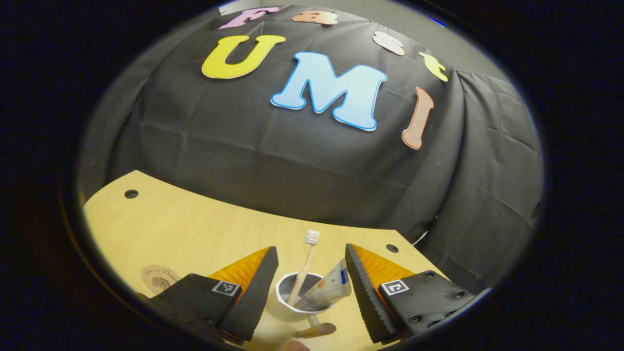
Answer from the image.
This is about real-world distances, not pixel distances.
The spot at pixel x=268, y=275 and the spot at pixel x=408, y=143 sit about 71.4cm from each other.
Between the spot at pixel x=394, y=193 and the spot at pixel x=321, y=243, the more distant from the lens is the spot at pixel x=394, y=193.
Relative to the camera, the spot at pixel x=267, y=264 sits at a depth of 10.5cm.
